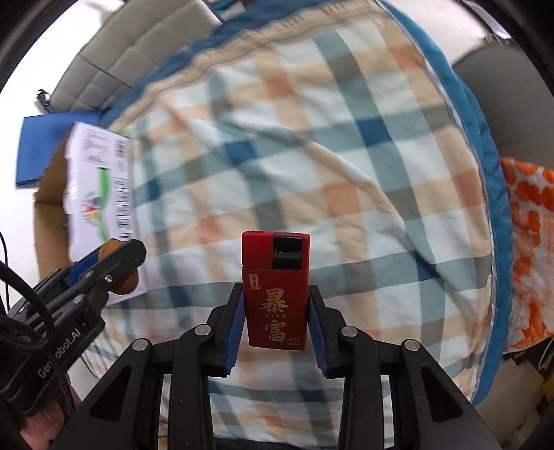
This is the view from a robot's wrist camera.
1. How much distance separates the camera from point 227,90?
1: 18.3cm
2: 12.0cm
1
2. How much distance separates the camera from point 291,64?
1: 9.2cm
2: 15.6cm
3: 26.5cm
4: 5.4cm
2
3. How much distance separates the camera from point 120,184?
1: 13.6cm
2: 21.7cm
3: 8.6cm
2
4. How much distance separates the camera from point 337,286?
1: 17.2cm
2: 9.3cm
1
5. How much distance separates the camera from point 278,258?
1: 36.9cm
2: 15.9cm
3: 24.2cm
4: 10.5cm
4
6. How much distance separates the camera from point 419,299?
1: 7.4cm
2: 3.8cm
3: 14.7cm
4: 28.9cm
3
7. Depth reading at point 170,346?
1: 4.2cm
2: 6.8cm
2
